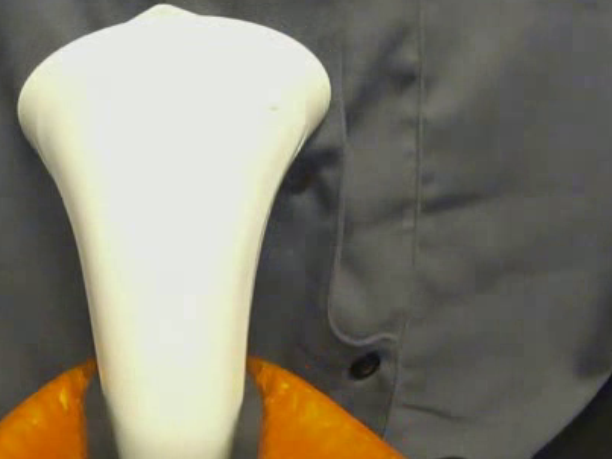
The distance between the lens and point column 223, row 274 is 12.5 cm.
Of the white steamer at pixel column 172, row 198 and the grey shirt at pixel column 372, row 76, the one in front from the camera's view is the white steamer.
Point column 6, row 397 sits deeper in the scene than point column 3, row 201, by 3.5 cm.
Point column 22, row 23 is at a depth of 15.6 cm.
